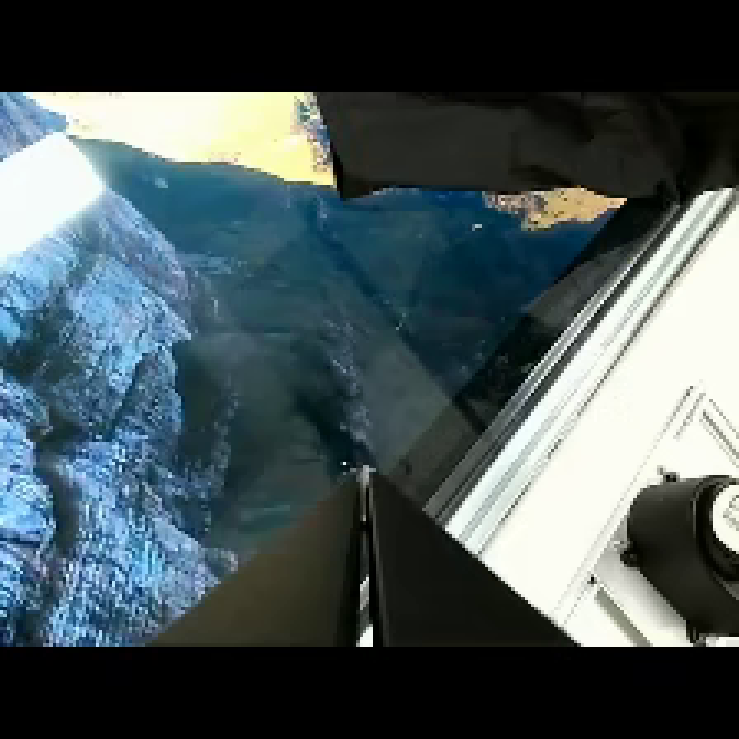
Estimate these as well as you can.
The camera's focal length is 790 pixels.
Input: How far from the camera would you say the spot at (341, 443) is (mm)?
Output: Looks like 604 mm.
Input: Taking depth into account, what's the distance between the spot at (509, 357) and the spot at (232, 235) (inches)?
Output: The distance is about 10.5 in.
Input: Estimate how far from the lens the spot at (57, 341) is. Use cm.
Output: It's roughly 52.4 cm from the lens.
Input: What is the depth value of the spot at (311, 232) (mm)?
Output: It's 642 mm away.
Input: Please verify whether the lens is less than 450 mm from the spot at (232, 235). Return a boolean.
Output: False
